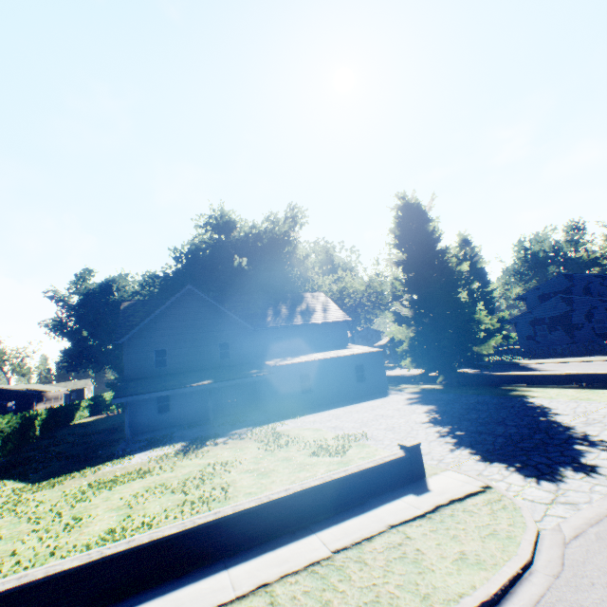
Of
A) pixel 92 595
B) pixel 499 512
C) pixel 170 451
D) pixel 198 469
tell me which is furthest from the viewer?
pixel 170 451

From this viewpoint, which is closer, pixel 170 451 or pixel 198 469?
pixel 198 469

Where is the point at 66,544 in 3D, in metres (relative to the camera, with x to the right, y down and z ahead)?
(-5.80, 5.92, 7.44)

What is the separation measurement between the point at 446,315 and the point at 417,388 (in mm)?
6725

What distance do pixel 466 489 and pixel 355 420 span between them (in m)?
9.48

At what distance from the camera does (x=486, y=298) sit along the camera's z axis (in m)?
61.5

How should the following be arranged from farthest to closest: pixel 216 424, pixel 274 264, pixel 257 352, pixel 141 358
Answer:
pixel 274 264, pixel 257 352, pixel 141 358, pixel 216 424

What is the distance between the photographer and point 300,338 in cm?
2936

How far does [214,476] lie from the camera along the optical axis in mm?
10758

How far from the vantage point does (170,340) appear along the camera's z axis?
24844 millimetres

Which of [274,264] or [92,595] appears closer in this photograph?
[92,595]

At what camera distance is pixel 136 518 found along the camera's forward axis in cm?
835

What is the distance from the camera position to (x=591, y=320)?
107 feet

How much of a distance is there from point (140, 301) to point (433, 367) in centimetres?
2655

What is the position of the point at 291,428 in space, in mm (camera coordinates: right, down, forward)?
(-653, 6870, 16719)

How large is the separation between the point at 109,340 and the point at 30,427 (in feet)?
139

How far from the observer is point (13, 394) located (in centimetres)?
5566

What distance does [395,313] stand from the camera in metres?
69.9

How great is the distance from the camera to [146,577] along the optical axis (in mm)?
5461

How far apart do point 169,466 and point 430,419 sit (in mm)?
11825

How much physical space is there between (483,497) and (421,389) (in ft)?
59.6

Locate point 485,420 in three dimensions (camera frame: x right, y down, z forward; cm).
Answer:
(769, 496, 1285)

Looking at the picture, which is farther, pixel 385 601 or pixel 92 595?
pixel 92 595
